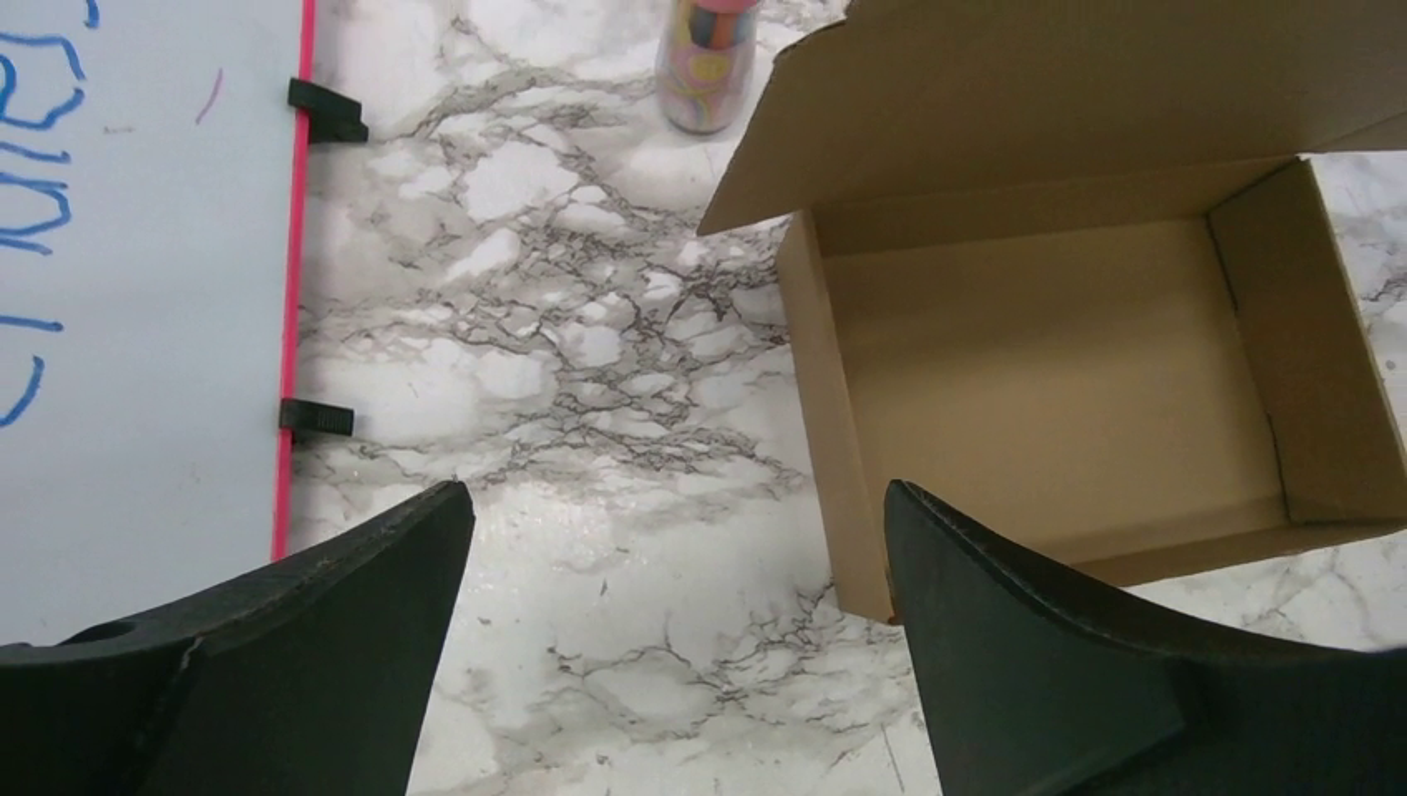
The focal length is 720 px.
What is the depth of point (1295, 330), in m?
0.36
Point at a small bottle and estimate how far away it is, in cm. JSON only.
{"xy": [710, 32], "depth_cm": 30.7}
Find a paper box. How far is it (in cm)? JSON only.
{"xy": [1082, 347], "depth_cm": 38.4}
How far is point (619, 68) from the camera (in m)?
0.39
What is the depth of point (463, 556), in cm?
14.5
